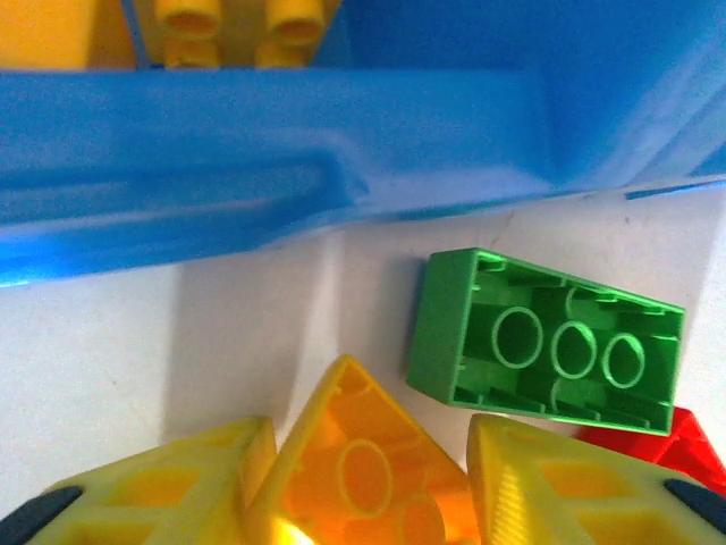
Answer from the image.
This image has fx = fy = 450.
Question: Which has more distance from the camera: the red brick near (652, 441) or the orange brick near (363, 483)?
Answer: The red brick.

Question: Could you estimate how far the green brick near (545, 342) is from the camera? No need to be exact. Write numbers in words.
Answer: Ten centimetres.

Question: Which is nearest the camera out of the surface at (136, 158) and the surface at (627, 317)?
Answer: The surface at (136, 158).

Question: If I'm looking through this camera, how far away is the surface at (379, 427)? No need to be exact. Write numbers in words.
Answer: Nine centimetres.

